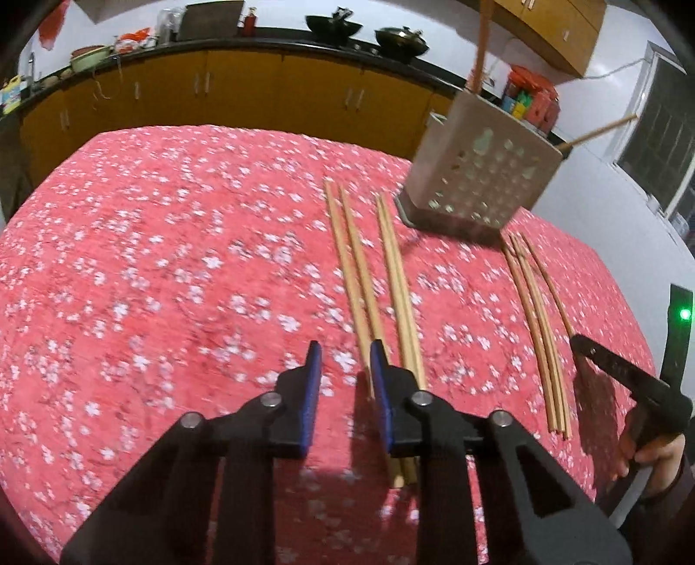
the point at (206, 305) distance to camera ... 14.6 cm
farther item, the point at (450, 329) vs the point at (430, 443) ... the point at (450, 329)
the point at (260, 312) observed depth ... 15.5 cm
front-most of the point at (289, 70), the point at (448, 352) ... the point at (448, 352)
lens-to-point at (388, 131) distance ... 122.8 cm
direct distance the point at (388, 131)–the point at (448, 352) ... 136.3 cm
